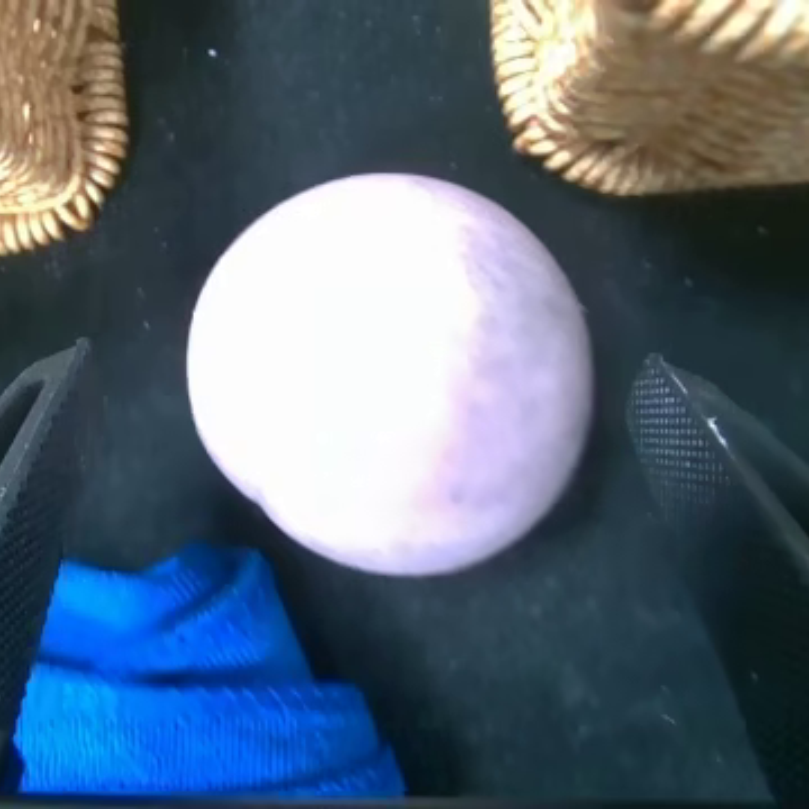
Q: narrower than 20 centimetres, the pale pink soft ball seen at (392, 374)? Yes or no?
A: yes
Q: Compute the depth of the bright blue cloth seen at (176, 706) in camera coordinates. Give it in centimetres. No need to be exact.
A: about 13 centimetres
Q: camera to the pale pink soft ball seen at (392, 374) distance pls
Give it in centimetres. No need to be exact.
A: about 10 centimetres
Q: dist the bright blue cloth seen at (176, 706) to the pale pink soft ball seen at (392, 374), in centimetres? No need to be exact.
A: about 7 centimetres
